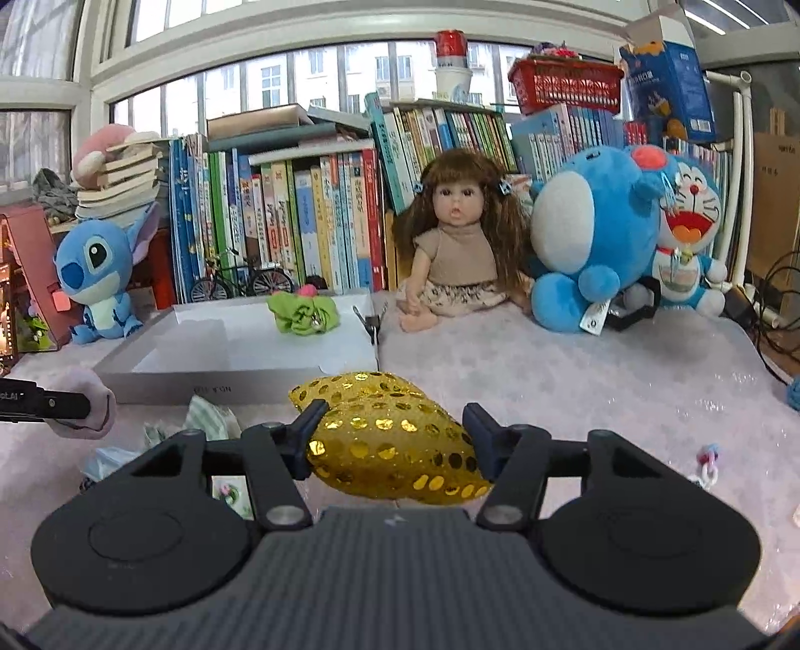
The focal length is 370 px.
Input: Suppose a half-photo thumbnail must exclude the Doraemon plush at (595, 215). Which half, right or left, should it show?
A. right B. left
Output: B
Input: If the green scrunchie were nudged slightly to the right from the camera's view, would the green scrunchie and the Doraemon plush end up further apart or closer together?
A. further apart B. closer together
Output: B
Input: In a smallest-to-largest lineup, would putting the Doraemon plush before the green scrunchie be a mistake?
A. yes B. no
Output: A
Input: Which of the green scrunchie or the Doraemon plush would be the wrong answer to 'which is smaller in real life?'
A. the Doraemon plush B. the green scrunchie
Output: A
